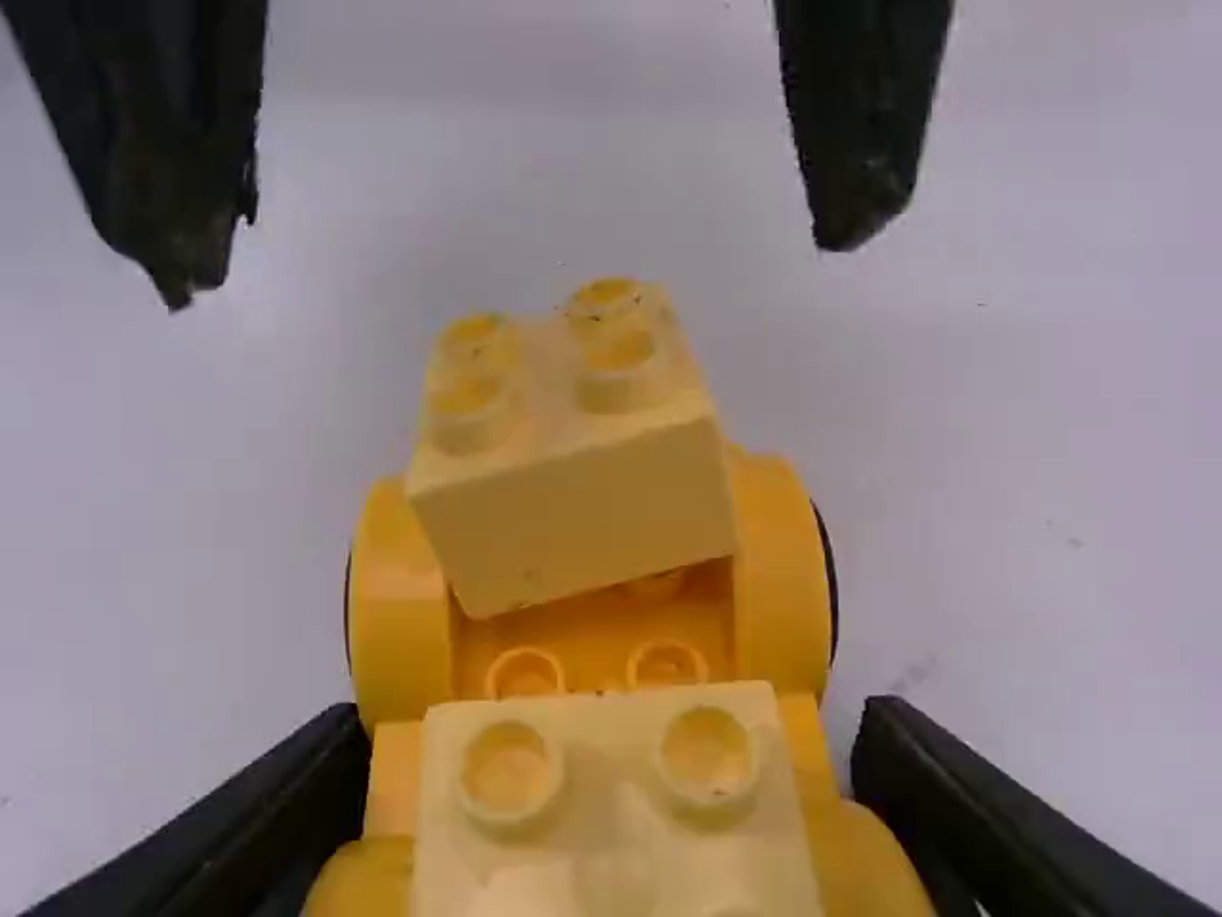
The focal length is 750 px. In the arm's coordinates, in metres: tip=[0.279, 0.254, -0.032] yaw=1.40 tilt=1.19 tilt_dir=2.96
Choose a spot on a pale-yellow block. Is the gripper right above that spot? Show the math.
Pale-yellow block: pixel (575, 480)
Going straight down, the gripper lands at: (618, 742)
Gap right in the picture ≈ -0.005 m
Gap up in the picture ≈ 0.011 m
Picture right, in the arm's axes = (cos(yaw), sin(yaw)) = (cos(1.40), sin(1.40)) = (0.170, 0.985)
Picture up, in the arm's axes = (-sin(yaw), cos(yaw)) = (-0.985, 0.170)
Move = gap right × picture right + gap up × picture up = -0.005 × (0.170, 0.985) + 0.011 × (-0.985, 0.170) = (-0.012, -0.003) m
Target = tip + move = (0.279, 0.254) + (-0.012, -0.003) = (0.267, 0.251) m
Distance to move = √((-0.012)² + (-0.003)²) = 0.012 m
Lined up (within 0.02 m)? 0.012 < 0.02, so yes
